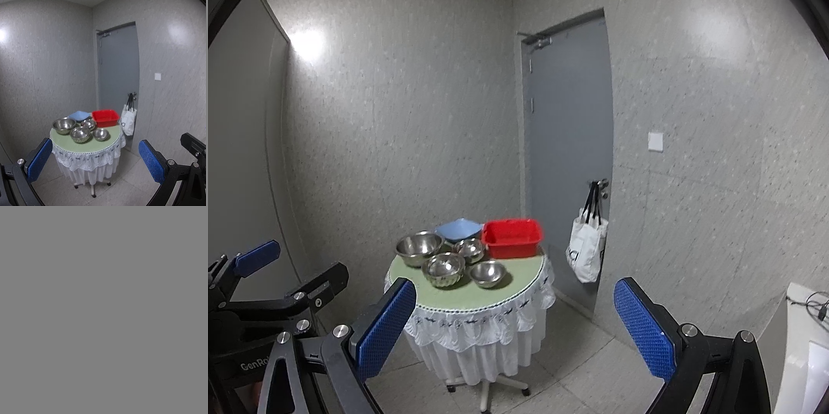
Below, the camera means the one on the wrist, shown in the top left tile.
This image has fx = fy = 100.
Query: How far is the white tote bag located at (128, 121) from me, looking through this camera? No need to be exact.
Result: About 61 inches
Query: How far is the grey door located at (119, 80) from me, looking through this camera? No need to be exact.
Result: About 71 inches
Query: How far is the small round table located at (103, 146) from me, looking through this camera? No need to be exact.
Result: About 27 inches
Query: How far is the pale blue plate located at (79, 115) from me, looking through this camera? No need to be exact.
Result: About 44 inches
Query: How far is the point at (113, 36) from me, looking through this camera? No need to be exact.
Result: About 64 inches
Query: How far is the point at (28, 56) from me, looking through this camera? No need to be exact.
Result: About 45 inches
